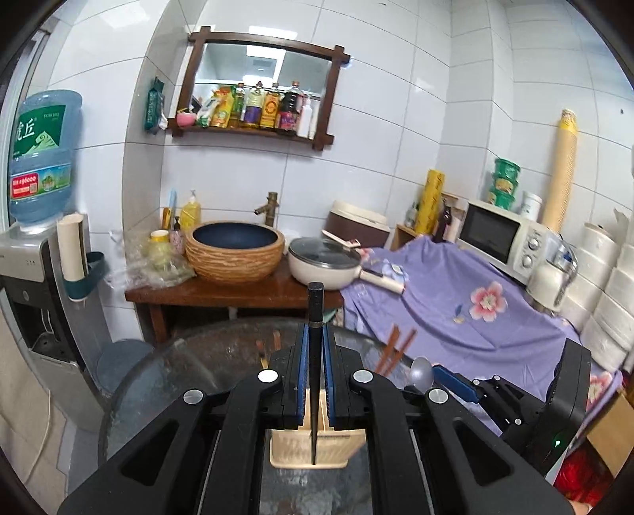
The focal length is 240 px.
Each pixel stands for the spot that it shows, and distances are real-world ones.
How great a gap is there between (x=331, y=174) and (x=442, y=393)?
1186 millimetres

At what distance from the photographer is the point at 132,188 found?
2.077 ft

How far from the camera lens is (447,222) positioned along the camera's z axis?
1.055 meters

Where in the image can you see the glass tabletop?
(178,369)

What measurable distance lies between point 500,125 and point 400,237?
0.920 meters

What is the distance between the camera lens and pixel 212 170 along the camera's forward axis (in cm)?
97.1

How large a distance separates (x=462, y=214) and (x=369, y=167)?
53.3 centimetres

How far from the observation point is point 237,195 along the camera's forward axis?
1054 millimetres

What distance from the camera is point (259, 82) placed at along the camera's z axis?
792 millimetres

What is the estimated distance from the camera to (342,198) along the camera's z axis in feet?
3.965

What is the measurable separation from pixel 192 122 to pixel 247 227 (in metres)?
0.532

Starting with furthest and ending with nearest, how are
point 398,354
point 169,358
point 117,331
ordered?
point 117,331 > point 169,358 > point 398,354

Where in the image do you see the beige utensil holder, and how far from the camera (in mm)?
(305, 448), 262 mm

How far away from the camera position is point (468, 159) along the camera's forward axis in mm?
1028

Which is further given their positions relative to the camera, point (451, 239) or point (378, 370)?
point (451, 239)

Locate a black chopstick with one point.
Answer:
(316,317)

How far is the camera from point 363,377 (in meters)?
0.076

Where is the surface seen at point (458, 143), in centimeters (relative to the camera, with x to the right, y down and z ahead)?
(79.7, -69.5, 107.6)

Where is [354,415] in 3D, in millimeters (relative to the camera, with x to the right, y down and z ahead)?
(11, 44, 62)

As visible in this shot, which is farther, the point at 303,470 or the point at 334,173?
the point at 334,173
